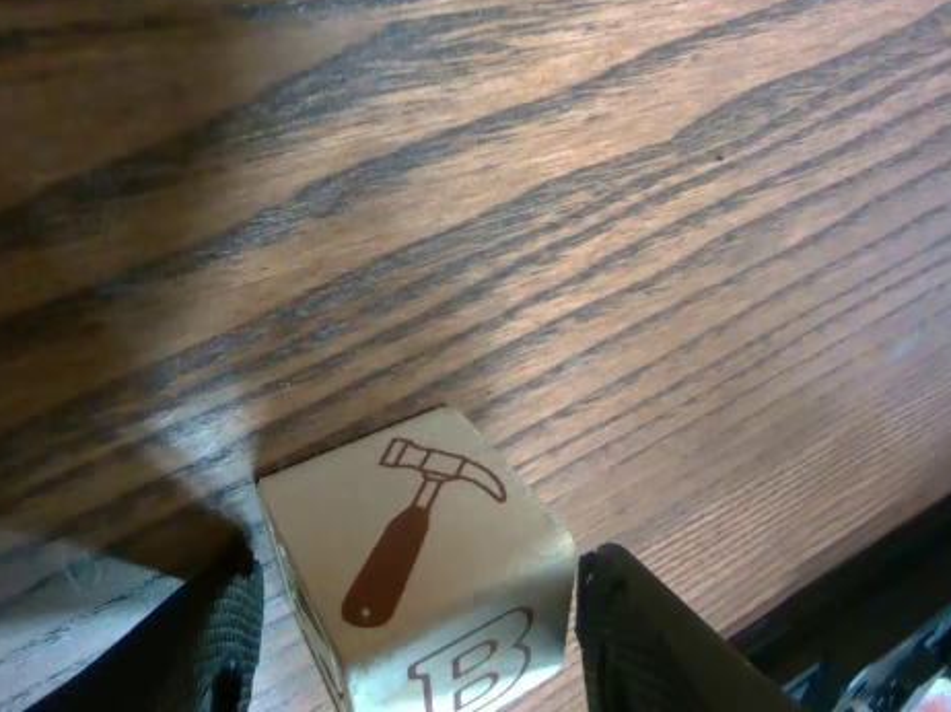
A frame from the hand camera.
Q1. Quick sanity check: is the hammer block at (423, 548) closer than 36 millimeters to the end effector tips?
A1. yes

